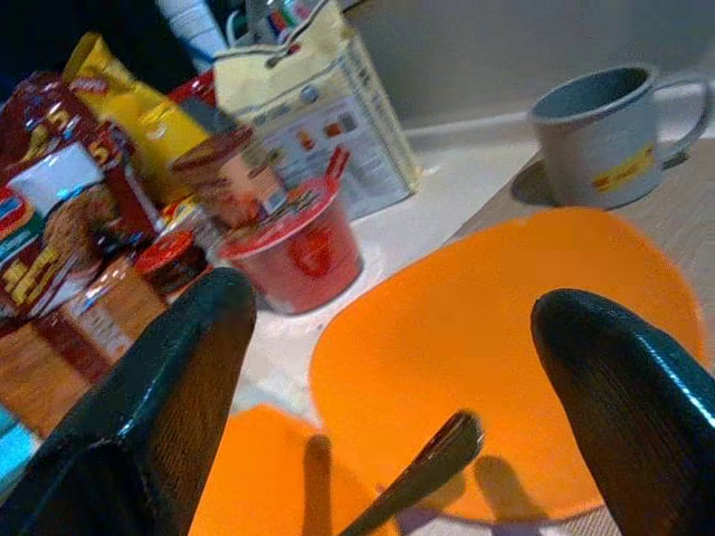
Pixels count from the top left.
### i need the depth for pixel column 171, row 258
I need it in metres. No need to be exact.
Depth: 0.42 metres.

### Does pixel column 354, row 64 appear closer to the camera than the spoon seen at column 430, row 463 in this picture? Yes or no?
no

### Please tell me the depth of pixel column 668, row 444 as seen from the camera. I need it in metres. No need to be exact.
I'd estimate 0.06 metres.

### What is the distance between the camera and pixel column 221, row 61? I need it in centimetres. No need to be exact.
I'd say 49 centimetres.

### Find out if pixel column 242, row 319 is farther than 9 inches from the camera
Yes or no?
no

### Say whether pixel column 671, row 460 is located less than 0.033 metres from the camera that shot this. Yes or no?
no

